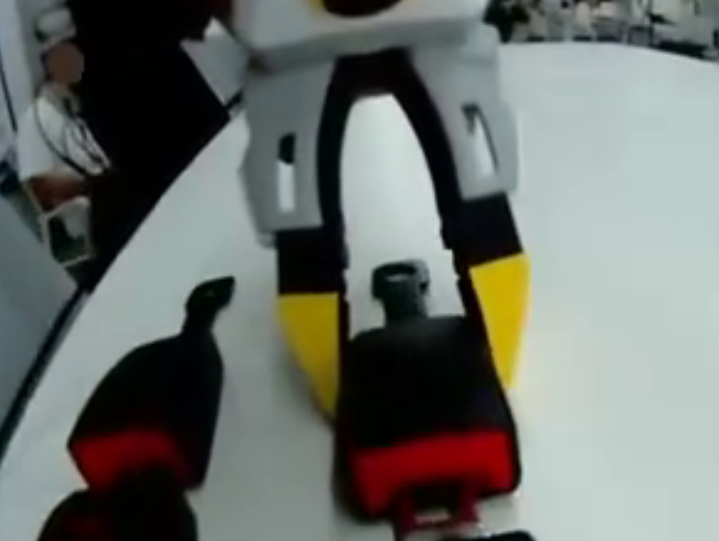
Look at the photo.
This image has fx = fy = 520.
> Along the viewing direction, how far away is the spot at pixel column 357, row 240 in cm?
32.3 centimeters
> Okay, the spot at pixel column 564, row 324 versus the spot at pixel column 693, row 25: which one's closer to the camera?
the spot at pixel column 564, row 324
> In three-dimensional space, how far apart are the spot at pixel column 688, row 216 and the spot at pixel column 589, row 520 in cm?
24.2 centimeters
